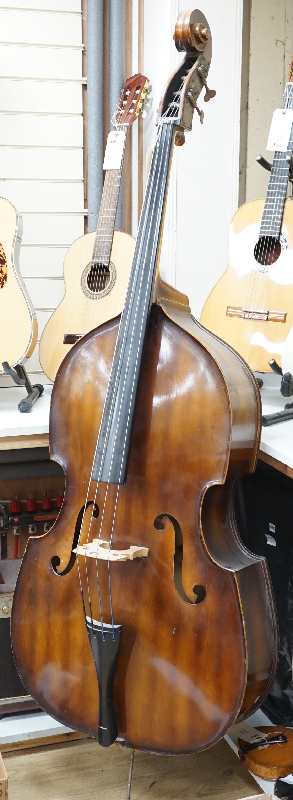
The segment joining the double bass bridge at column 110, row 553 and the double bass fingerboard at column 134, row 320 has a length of 540 mm.
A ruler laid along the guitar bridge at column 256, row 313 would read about 170 mm.
